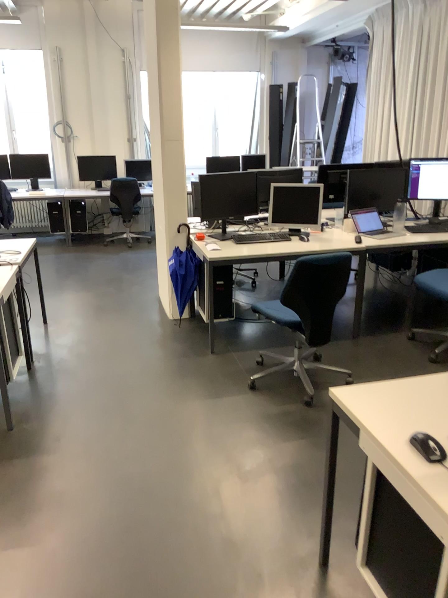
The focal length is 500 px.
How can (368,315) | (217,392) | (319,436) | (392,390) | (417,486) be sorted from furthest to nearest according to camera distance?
(368,315)
(217,392)
(319,436)
(392,390)
(417,486)

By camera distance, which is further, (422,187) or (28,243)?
(422,187)

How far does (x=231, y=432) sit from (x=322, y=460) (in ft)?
1.67

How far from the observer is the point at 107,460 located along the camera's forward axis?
8.03 ft

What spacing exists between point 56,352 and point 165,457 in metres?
1.56

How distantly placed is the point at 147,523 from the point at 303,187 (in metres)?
2.84

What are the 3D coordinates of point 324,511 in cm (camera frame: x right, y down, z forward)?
(38, 82, 186)

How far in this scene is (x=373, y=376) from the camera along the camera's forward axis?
3240mm

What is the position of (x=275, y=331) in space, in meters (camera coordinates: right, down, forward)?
(0.41, 0.31, 3.92)

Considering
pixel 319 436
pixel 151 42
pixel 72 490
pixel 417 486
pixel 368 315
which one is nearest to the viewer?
pixel 417 486

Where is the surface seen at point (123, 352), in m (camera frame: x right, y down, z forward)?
(-0.73, 0.44, 3.66)

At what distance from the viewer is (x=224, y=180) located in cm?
396

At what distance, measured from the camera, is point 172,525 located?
2039 millimetres

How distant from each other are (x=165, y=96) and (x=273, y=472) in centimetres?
281

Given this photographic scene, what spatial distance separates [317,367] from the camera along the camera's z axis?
340cm

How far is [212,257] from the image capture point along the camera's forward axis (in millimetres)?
3543

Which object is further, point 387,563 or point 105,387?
point 105,387

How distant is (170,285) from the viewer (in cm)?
418

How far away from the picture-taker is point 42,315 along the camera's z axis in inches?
168

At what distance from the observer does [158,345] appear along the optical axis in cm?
378

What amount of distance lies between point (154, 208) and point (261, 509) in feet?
8.70

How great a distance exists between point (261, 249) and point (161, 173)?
3.47ft

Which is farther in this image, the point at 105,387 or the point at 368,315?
the point at 368,315
